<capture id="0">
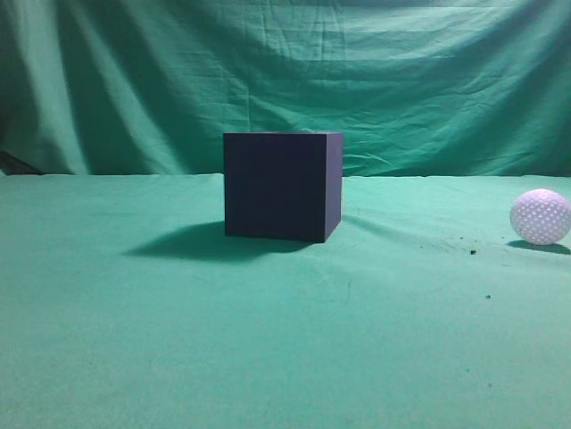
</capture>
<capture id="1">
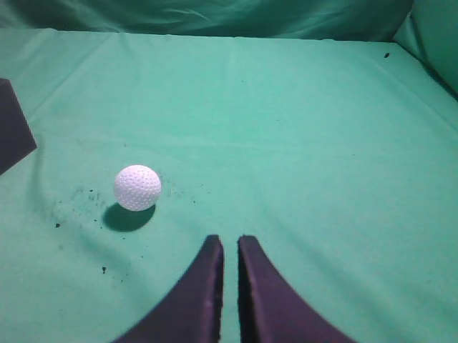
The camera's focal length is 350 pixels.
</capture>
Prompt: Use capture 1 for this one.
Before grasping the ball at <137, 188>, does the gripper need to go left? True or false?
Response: True

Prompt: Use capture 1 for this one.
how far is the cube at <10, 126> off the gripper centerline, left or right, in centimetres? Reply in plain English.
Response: Probably 20.4 cm to the left.

